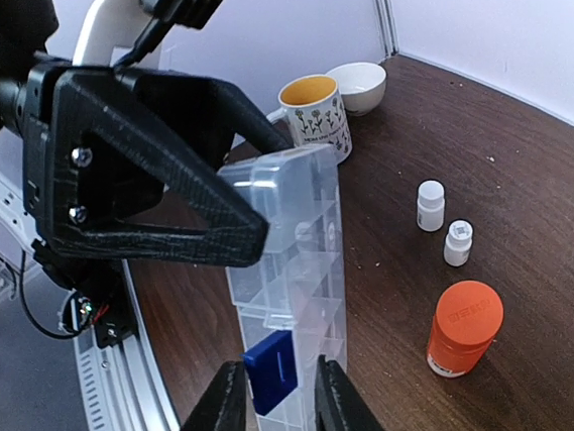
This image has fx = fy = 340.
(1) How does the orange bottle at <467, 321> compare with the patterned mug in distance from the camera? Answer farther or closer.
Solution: Closer
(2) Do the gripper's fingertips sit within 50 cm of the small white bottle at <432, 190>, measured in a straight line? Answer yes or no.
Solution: Yes
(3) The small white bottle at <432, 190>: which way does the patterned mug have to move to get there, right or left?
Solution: Right
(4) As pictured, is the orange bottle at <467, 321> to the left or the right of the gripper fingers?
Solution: Right
